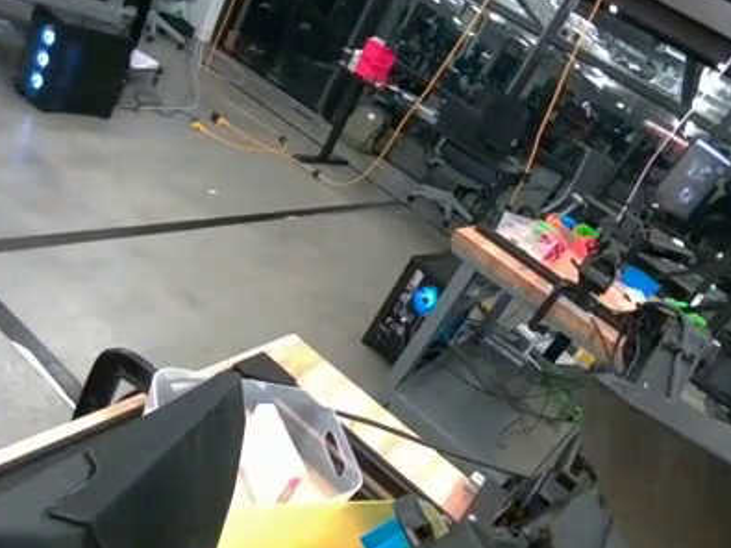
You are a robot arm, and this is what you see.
What's the camera depth reading for the surface at x=676, y=36?
Looks like 3.87 metres.
i need the depth for the surface at x=136, y=197
It's 2.88 metres away.
Next, the distance between the surface at x=633, y=297 and the surface at x=369, y=356.
That's roughly 1.11 metres.
